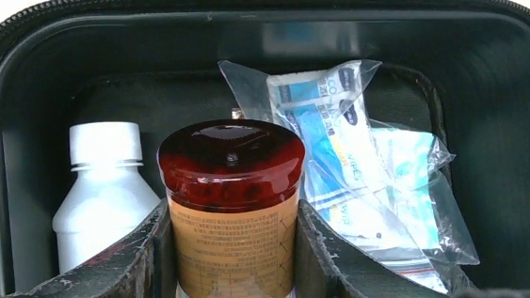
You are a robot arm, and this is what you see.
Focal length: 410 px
Q: If you read the image row by row starting at the bottom edge, which of the brown bottle at (228, 160) or the kit comes up first?
A: the brown bottle
Q: If this were one lens of a stereo pair, which would show the smaller disparity between left and right images: the brown bottle at (228, 160) or the kit?
A: the kit
Q: Suppose the brown bottle at (228, 160) is dragged straight away from the kit. Which way does it move in the camera's view, left or right?
A: right
Q: Moving sideways at a steady speed, the kit would exit the picture quickest by heading which way, left or right?
A: left
Q: If a divider is placed between the white bottle at (112, 198) and the brown bottle at (228, 160), on which side of it in the image does the brown bottle at (228, 160) end up, left or right?
A: right
Q: Towing the kit and the brown bottle at (228, 160) away from the lens together, is the kit the trailing one?
A: no
